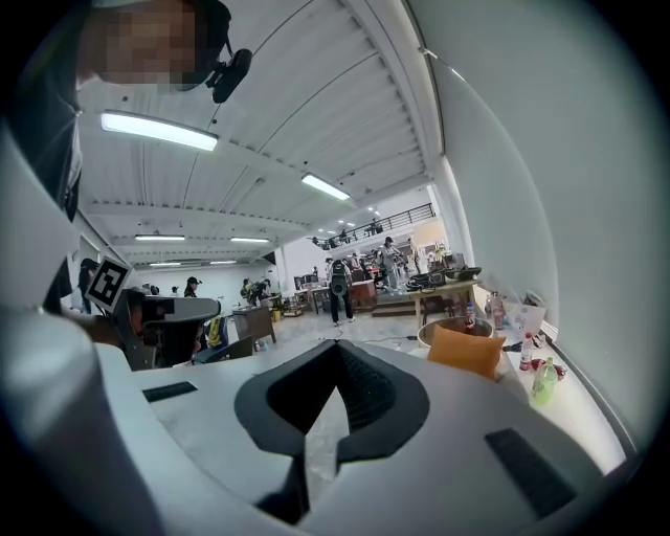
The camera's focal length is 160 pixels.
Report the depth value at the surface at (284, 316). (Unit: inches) Estimated at 191.1 in.
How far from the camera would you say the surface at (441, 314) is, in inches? The camera is 92.3 in from the surface at (441, 314).
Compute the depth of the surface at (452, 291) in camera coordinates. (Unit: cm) I'd say 134.3 cm.
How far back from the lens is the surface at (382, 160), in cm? It's roughly 241.3 cm from the lens.
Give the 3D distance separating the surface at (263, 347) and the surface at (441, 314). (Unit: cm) My estimate is 310.7 cm.
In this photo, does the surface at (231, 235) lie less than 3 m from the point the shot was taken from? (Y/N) N
